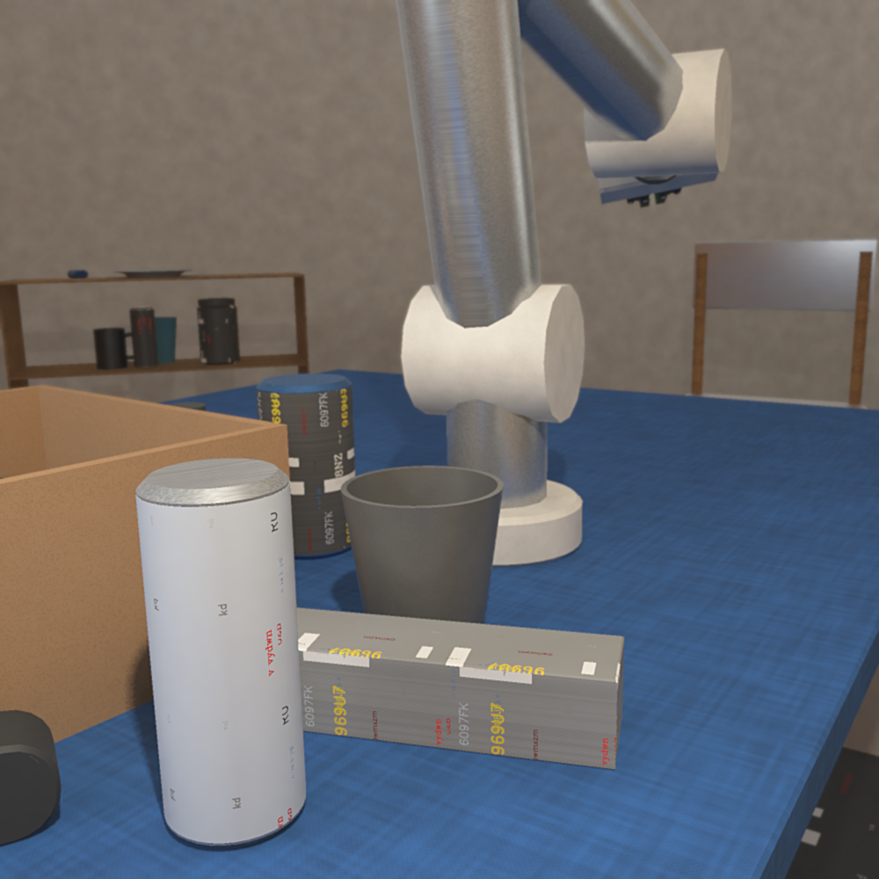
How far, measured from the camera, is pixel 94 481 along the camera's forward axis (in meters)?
0.41

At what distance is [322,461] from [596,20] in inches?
13.41

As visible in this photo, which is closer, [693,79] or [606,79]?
[606,79]

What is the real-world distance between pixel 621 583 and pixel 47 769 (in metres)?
0.36

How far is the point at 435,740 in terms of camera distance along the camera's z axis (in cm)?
39.3

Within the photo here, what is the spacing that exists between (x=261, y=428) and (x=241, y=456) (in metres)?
0.02

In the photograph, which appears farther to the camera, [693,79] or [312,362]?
[312,362]

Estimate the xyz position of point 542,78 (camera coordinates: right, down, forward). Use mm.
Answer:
(393, -1374, 3497)

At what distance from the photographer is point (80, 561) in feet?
1.32

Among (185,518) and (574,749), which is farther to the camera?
(574,749)

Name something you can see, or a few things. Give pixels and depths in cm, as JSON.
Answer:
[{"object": "cup", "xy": [424, 541], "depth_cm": 43.9}, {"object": "box", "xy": [462, 686], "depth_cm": 38.5}]

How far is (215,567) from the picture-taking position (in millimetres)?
305

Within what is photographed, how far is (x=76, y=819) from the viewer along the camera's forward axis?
0.35 metres

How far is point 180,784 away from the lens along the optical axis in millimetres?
326

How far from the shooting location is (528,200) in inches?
22.71

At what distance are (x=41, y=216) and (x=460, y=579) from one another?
3.15 meters

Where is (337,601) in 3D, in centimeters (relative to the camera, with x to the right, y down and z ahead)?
(-6.2, 9.9, 56.0)

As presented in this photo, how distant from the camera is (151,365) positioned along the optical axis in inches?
79.84
